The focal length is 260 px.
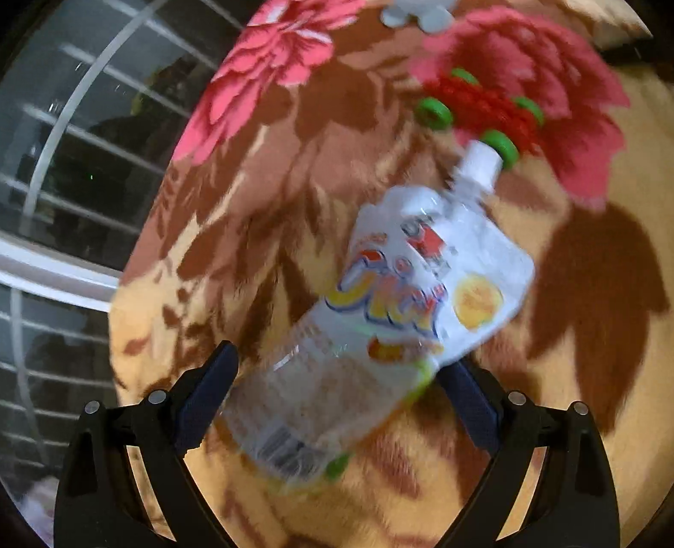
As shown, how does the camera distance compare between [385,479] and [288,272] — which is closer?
[385,479]

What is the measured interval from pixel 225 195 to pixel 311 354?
0.564 feet

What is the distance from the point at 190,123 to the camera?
0.264 meters

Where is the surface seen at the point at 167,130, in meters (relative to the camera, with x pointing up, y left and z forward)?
(0.243, 0.286, 0.328)

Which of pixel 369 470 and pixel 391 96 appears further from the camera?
pixel 391 96

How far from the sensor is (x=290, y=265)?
15.0 centimetres

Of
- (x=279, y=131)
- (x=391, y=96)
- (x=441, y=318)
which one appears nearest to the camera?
(x=441, y=318)

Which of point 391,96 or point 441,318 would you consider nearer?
point 441,318

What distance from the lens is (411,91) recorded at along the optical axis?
0.134 metres

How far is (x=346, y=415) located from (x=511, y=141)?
127 mm

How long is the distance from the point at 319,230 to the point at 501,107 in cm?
11.7

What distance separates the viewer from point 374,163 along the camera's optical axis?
137 mm

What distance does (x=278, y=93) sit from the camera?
0.202 metres

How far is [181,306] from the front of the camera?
7.72 inches

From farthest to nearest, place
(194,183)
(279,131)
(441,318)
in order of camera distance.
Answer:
(194,183) > (279,131) > (441,318)

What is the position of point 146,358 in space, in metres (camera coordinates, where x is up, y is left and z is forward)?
(-0.090, 0.203, 0.217)

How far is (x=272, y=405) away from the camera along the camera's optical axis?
0.269 ft

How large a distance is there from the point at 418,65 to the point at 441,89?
6.5 cm

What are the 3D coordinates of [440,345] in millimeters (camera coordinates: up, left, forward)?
(-23, -34, 79)

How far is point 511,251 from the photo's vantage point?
3.40 inches

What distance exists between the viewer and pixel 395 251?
90 millimetres

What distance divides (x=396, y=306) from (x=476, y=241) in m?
0.039

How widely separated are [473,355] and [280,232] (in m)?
0.127
